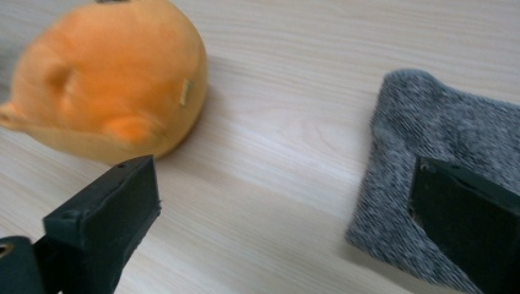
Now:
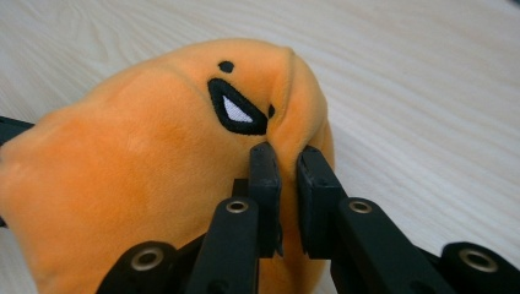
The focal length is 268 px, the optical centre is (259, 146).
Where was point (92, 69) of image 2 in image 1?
hidden
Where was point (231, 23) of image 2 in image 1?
hidden
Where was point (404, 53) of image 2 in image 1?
[284, 14]
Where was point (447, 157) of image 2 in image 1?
[319, 61]
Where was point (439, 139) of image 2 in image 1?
[313, 53]
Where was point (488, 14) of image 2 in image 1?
out of view
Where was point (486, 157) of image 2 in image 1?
[340, 55]
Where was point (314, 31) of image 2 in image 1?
[225, 15]
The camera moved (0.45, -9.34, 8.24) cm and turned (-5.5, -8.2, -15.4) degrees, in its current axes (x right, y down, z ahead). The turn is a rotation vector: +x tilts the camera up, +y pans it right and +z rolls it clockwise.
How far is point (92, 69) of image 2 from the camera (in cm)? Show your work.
Match in image 1: hidden, so can't triangulate
Depth ≈ 23.9 cm
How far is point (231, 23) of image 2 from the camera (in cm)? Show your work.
Match in image 1: hidden, so can't triangulate
Depth ≈ 24.6 cm
